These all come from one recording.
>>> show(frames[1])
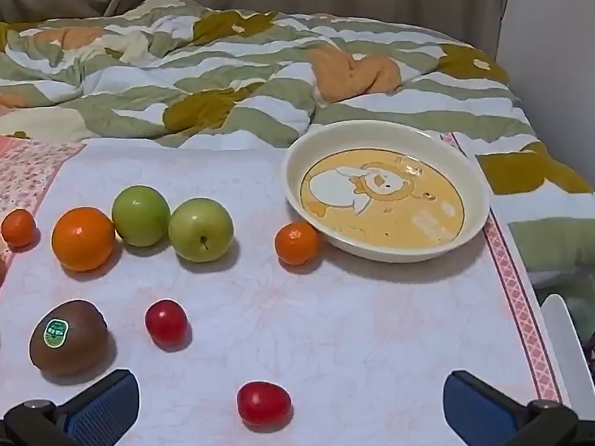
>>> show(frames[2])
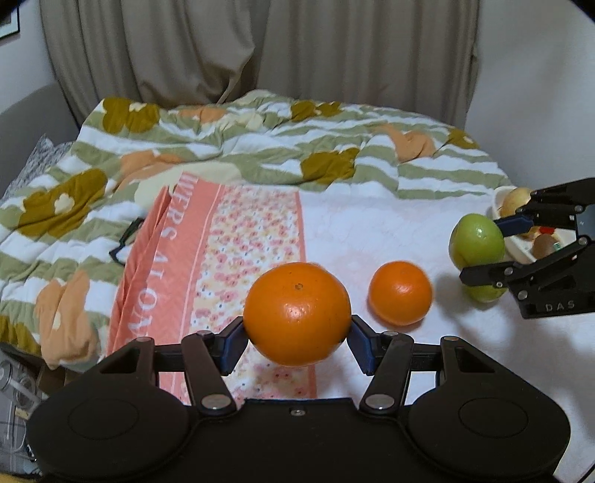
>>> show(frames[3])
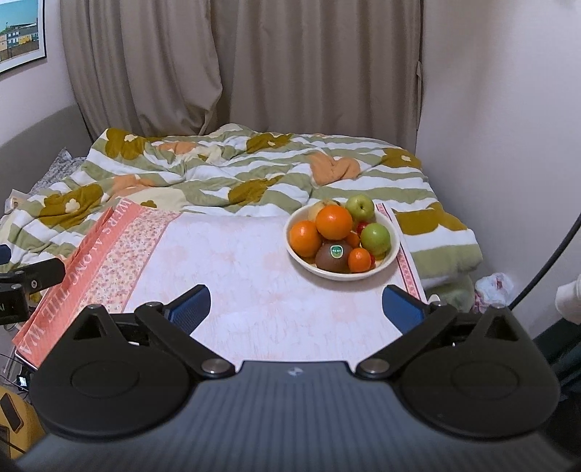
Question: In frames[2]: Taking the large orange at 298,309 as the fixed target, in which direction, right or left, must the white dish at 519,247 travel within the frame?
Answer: left

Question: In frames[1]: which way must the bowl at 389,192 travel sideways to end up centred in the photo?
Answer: left

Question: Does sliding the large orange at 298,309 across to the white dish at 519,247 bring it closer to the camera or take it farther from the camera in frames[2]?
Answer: farther

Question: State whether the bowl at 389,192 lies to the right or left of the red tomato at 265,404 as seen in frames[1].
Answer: right

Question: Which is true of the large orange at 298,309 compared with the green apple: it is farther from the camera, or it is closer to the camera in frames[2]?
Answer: closer

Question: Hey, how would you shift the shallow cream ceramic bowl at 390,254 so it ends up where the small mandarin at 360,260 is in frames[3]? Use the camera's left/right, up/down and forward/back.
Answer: left 2.5in, down 0.1in, back 1.5in

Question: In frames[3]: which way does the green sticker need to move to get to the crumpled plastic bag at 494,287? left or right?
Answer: right

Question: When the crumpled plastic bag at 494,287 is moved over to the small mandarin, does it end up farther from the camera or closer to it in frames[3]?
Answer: closer

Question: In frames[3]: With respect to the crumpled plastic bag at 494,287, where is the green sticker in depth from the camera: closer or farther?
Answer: closer

